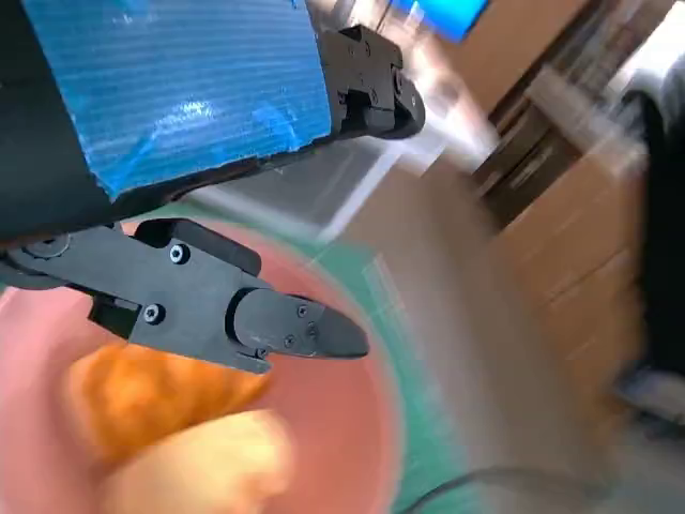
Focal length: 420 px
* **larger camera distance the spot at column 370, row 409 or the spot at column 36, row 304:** the spot at column 370, row 409
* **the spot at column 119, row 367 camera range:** 203 mm
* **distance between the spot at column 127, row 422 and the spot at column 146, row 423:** 8 mm
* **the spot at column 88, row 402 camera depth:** 187 mm
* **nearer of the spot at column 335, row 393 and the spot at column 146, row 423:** the spot at column 146, row 423
